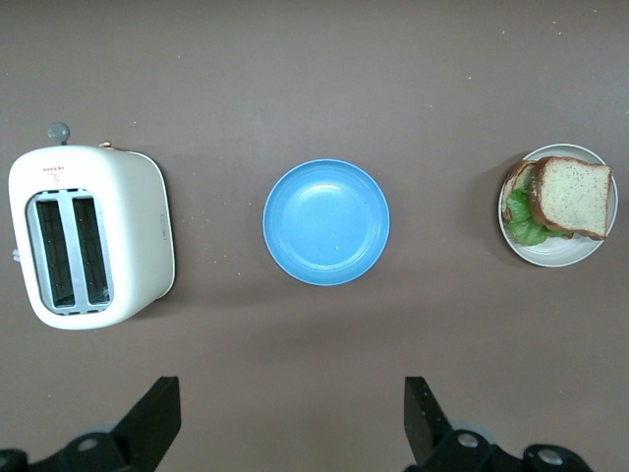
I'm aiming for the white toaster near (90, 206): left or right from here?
left
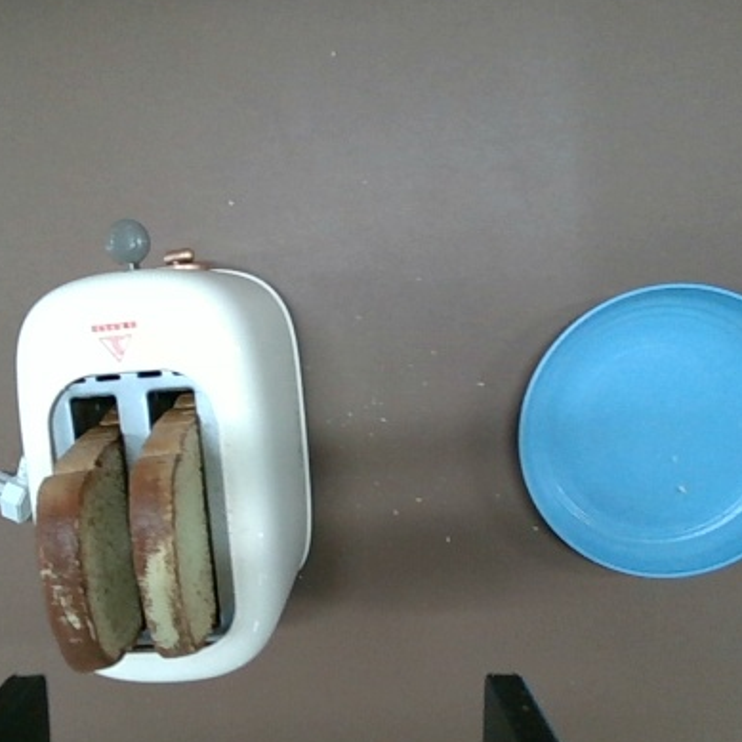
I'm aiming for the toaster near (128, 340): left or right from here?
left
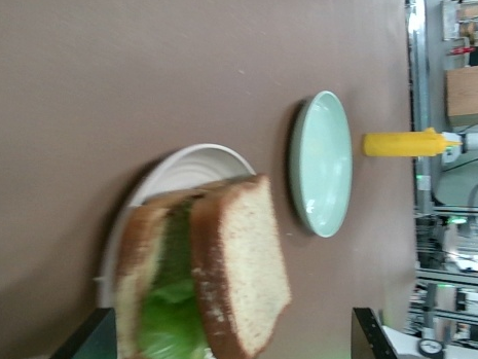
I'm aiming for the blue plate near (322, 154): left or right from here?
right
